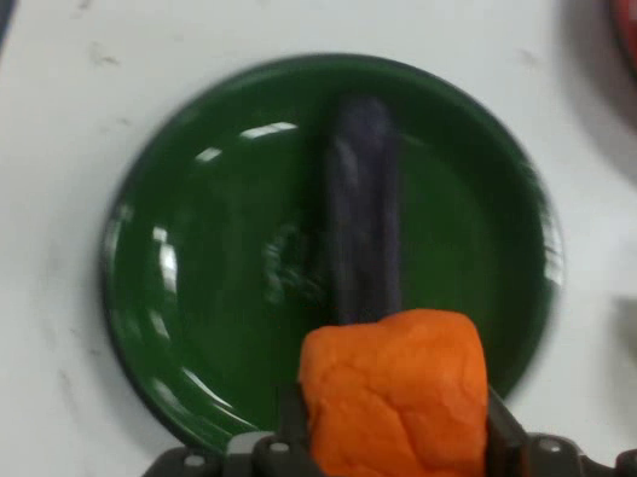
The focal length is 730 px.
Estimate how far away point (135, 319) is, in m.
0.37
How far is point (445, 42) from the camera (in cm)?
42.6
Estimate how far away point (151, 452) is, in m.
0.37
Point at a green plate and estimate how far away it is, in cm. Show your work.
Position in the image: (216, 284)
Endpoints: (104, 284), (544, 198)
Size in the image = sqrt((544 - 104)^2 + (284 - 198)^2) = 448 px
Actual size ≈ 22.4 cm
Distance from the camera = focal length * actual size / size in the image = 730 * 22.4 / 448 = 36.5 cm
